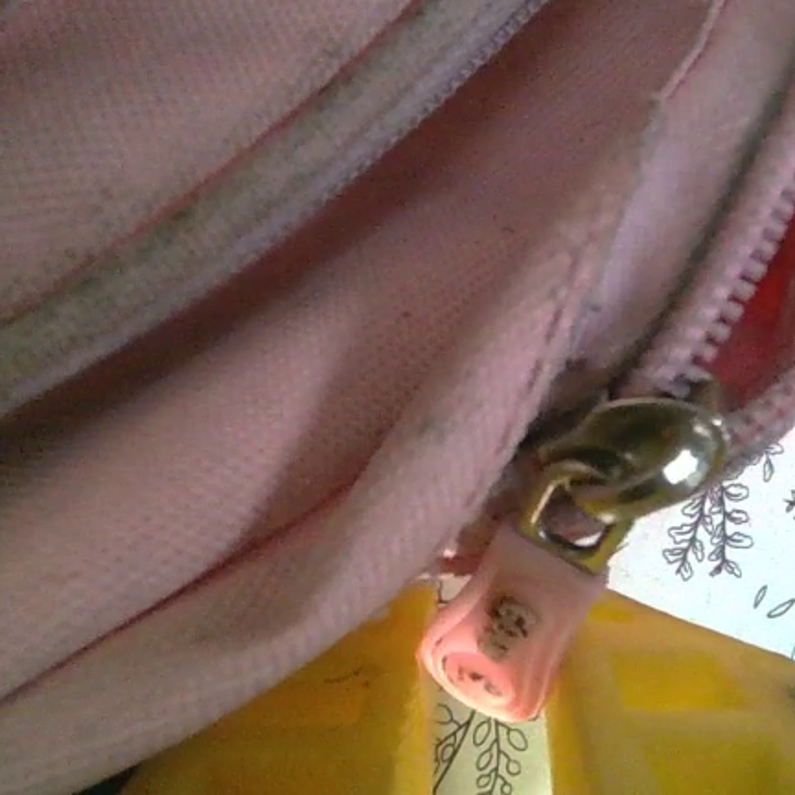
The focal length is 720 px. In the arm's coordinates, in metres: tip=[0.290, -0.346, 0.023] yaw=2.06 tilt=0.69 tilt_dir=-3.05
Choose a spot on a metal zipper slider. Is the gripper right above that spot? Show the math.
Metal zipper slider: at (639, 455)
Going straight down, the gripper lands at: (489, 616)
Error right in the picture ≈ 0.007 m
Error up in the picture ≈ 0.020 m
Picture right, in the arm's axes = (cos(yaw), sin(yaw)) = (cos(2.06), sin(2.06)) = (-0.470, 0.883)
Picture up, in the arm's axes = (-sin(yaw), cos(yaw)) = (-0.883, -0.470)
Move = error right · picture right + error up · picture up = 0.007 · (-0.470, 0.883) + 0.020 · (-0.883, -0.470) = (-0.021, -0.003) m
Target = tip + move = (0.290, -0.346) + (-0.021, -0.003) = (0.269, -0.349) m
Distance to move = √((-0.021)² + (-0.003)²) = 0.021 m
Lined up (within 0.02 m)? 0.021 ≥ 0.02, so no
